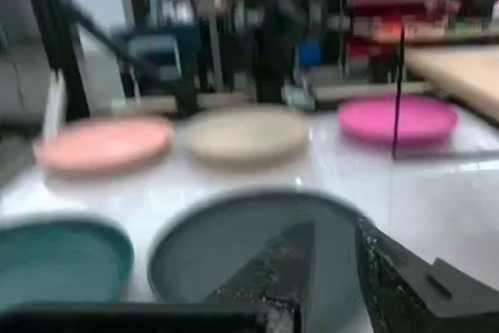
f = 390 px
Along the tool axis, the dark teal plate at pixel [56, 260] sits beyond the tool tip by 19 cm.
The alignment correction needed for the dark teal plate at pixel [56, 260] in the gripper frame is 22 cm left and 15 cm down.
